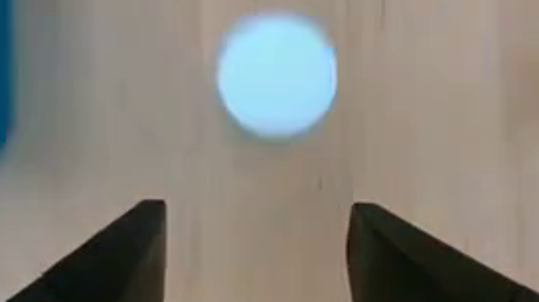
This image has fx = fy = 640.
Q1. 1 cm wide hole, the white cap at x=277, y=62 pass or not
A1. No

